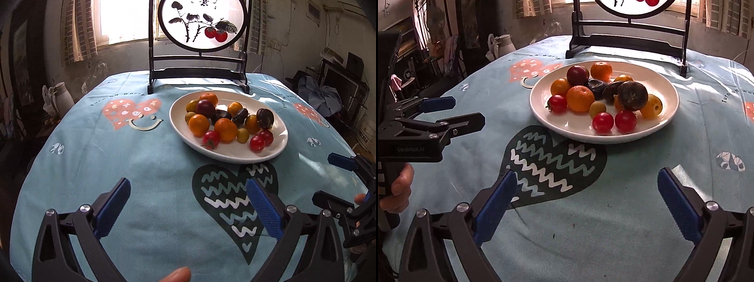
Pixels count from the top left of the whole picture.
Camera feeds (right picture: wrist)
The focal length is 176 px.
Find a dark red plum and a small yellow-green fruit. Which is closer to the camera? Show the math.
Dark red plum: at (577, 74), depth ≈ 30.7 cm
Small yellow-green fruit: at (597, 108), depth ≈ 25.9 cm
Comparison: 25.9 < 30.7
Closer: small yellow-green fruit
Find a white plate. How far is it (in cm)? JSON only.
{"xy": [665, 94], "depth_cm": 29.9}
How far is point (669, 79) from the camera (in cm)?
38.9
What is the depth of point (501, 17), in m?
1.312
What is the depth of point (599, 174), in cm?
20.1
